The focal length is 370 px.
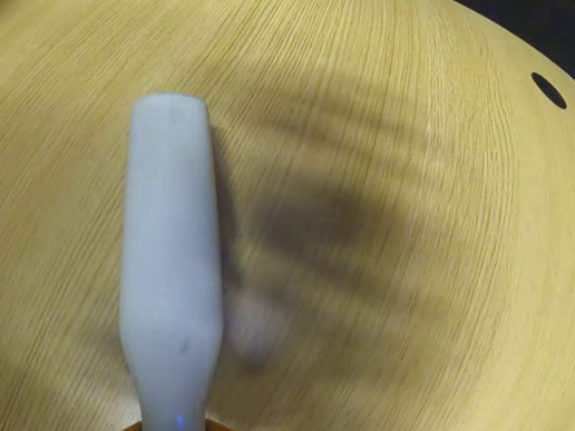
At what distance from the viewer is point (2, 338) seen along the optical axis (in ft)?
0.38

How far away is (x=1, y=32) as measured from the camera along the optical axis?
181mm

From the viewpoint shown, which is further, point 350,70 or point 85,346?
point 350,70

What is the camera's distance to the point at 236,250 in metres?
0.15

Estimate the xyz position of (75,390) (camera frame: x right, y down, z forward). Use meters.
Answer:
(-0.087, 0.085, 0.116)

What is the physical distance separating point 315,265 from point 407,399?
0.09 metres

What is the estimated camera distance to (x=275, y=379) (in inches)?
5.34

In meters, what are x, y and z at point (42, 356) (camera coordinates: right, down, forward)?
(-0.104, 0.070, 0.117)

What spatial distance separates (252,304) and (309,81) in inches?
5.50

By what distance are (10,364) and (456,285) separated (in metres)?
0.22

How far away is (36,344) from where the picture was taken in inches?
4.66

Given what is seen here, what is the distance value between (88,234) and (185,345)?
0.08m

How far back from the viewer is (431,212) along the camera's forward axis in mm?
177

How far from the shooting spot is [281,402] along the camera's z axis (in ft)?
0.43

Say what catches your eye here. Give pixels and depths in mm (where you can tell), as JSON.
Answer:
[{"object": "white broom", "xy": [172, 234]}, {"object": "wooden desktop", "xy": [392, 334], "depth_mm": 152}]

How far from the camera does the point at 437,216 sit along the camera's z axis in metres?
0.18

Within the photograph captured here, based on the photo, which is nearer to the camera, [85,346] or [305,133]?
[85,346]
